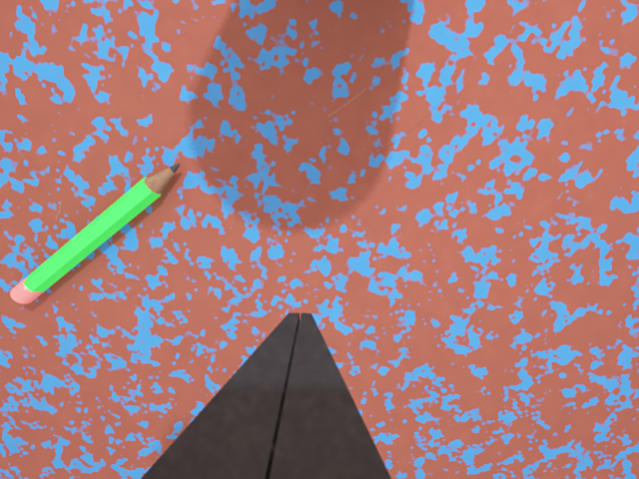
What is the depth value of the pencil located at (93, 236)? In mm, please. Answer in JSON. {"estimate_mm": 150}
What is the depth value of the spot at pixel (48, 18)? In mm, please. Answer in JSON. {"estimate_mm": 135}
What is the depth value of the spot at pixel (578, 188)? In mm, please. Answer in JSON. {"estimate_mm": 147}
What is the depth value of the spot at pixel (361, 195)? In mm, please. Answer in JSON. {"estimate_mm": 151}
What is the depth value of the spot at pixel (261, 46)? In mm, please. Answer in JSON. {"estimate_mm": 135}
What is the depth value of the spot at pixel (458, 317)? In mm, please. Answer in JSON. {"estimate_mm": 166}
